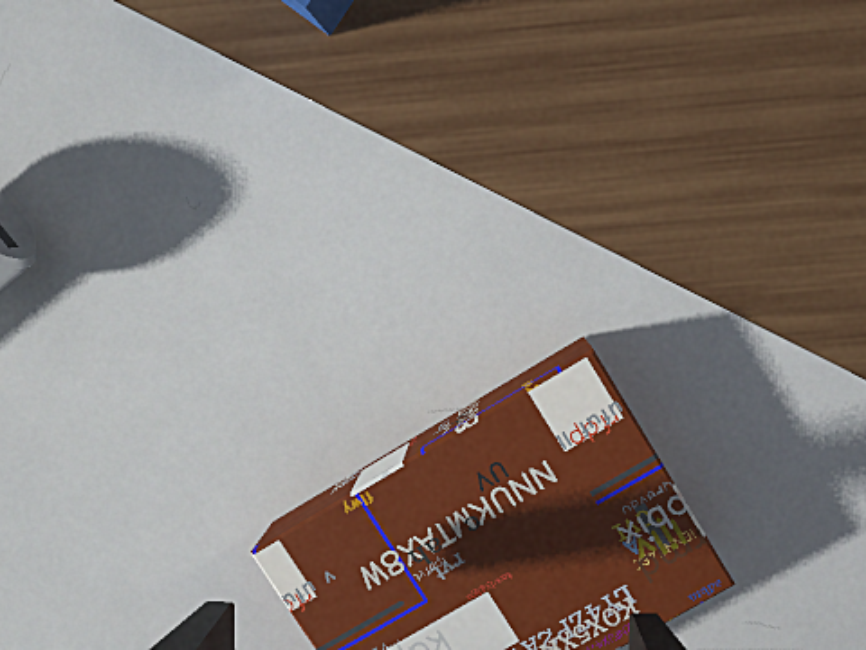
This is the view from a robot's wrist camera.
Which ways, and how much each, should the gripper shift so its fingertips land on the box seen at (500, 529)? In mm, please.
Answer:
14 mm to the right, then 12 mm up, then 23 mm forward
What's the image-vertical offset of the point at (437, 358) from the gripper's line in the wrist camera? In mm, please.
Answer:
49 mm up
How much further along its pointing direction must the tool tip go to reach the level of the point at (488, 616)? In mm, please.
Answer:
24 mm
